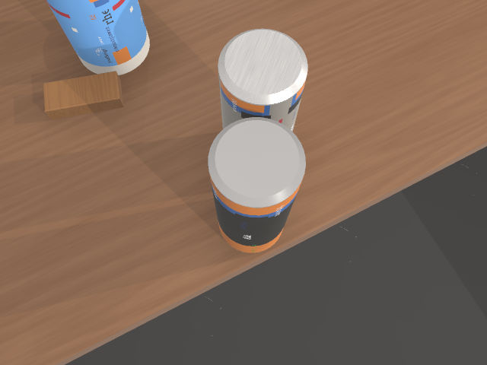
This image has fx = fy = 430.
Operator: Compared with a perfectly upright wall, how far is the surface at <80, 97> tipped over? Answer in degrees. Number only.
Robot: 90
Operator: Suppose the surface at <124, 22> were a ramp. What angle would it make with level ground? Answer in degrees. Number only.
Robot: 90
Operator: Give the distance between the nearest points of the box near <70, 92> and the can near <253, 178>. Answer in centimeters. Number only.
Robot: 13.0
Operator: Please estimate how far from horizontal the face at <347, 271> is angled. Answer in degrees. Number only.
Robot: 0
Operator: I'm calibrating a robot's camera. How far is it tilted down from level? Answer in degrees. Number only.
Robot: 70
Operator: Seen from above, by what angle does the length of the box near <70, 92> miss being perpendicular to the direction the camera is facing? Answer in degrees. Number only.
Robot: 12
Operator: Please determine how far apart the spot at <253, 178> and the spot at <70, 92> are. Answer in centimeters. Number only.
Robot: 23.1
